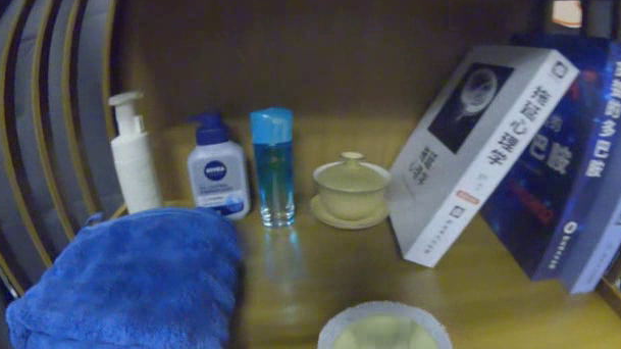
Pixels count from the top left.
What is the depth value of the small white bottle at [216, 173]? approx. 35.1 cm
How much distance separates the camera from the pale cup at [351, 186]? approx. 32.0 cm
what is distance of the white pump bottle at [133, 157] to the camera approx. 32.3 cm
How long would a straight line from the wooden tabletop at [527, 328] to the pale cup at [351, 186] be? approx. 21.7 cm
